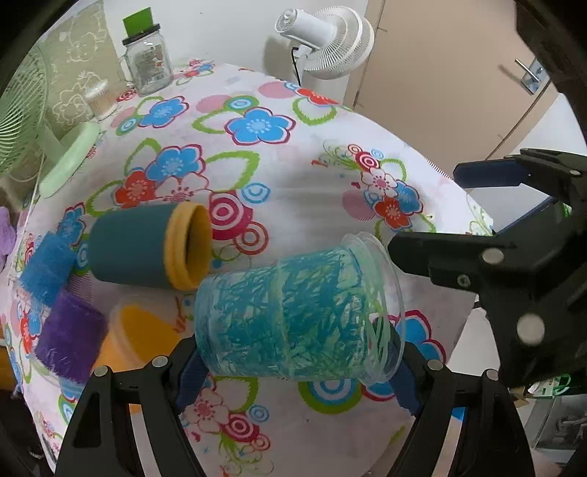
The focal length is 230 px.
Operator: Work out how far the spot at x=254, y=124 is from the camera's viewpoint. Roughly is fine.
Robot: Approx. 24 cm.
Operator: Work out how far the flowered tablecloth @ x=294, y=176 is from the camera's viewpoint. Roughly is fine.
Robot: Approx. 21 cm.
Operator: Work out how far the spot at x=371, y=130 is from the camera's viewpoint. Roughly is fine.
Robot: Approx. 25 cm.
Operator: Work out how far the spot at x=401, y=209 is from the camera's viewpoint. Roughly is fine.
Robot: Approx. 21 cm.
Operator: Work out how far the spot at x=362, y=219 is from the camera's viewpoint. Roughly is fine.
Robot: Approx. 20 cm.
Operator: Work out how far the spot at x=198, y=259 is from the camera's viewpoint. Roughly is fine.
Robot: Approx. 17 cm.
